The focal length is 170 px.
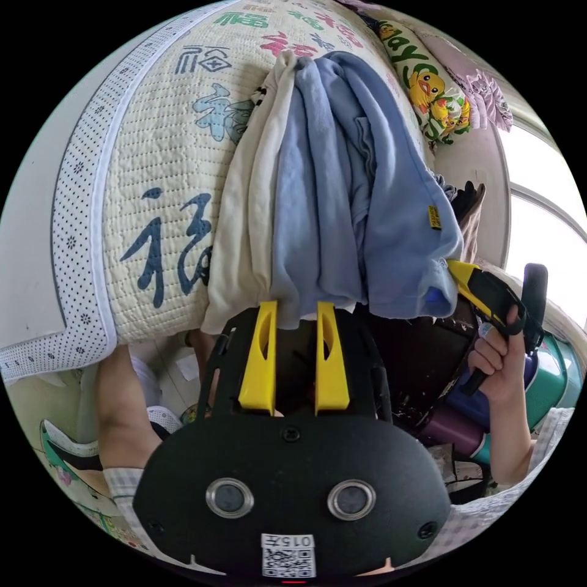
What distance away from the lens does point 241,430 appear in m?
0.046

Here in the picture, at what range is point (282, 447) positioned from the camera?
0.136 ft

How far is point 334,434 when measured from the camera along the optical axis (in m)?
0.045
